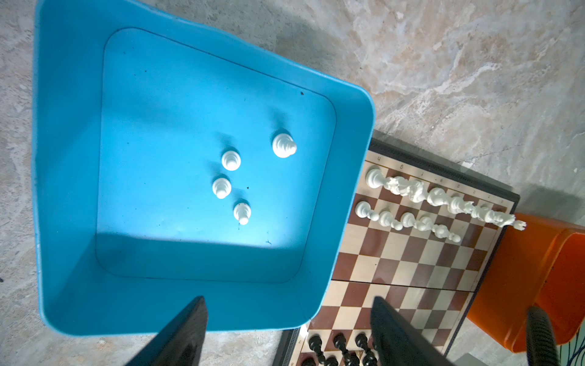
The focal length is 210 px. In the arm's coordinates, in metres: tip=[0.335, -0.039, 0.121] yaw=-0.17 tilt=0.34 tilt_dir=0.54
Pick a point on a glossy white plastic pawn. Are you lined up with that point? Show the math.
Glossy white plastic pawn: at (242, 211)
Spot straight below the gripper: (256, 215)
Gap right in the picture ≈ -0.014 m
Gap up in the picture ≈ 0.009 m
Picture right, in the arm's axes = (cos(yaw), sin(yaw)) = (cos(-0.17), sin(-0.17)) = (0.986, -0.169)
Picture up, in the arm's axes = (-sin(yaw), cos(yaw)) = (0.169, 0.986)
Move = gap right · picture right + gap up · picture up = -0.014 · (0.986, -0.169) + 0.009 · (0.169, 0.986) = (-0.012, 0.011) m
Target = tip + move = (0.335, -0.039) + (-0.012, 0.011) = (0.323, -0.028) m
Length of the move = √((-0.012)² + 0.011²) = 0.016 m
Lined up (within 0.02 m)? 0.016 < 0.02, so yes
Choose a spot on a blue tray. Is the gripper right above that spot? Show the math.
Blue tray: at (155, 92)
Spot straight below the gripper: (256, 215)
Gap right in the picture ≈ -0.072 m
Gap up in the picture ≈ 0.099 m
Picture right, in the arm's axes = (cos(yaw), sin(yaw)) = (cos(-0.17), sin(-0.17)) = (0.986, -0.169)
Picture up, in the arm's axes = (-sin(yaw), cos(yaw)) = (0.169, 0.986)
Move = gap right · picture right + gap up · picture up = -0.072 · (0.986, -0.169) + 0.099 · (0.169, 0.986) = (-0.054, 0.110) m
Target = tip + move = (0.335, -0.039) + (-0.054, 0.110) = (0.281, 0.071) m
Length of the move = √((-0.054)² + 0.110²) = 0.123 m
Lined up (within 0.02 m)? 0.123 ≥ 0.02, so no
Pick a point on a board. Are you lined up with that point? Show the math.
Board: at (423, 271)
Spot straight below the gripper: (256, 215)
Gap right in the picture ≈ 0.209 m
Gap up in the picture ≈ -0.088 m
Picture right, in the arm's axes = (cos(yaw), sin(yaw)) = (cos(-0.17), sin(-0.17)) = (0.986, -0.169)
Picture up, in the arm's axes = (-sin(yaw), cos(yaw)) = (0.169, 0.986)
Move = gap right · picture right + gap up · picture up = 0.209 · (0.986, -0.169) + (-0.088) · (0.169, 0.986) = (0.191, -0.122) m
Target = tip + move = (0.335, -0.039) + (0.191, -0.122) = (0.526, -0.161) m
Length of the move = √(0.191² + (-0.122)²) = 0.227 m
Lined up (within 0.02 m)? 0.227 ≥ 0.02, so no
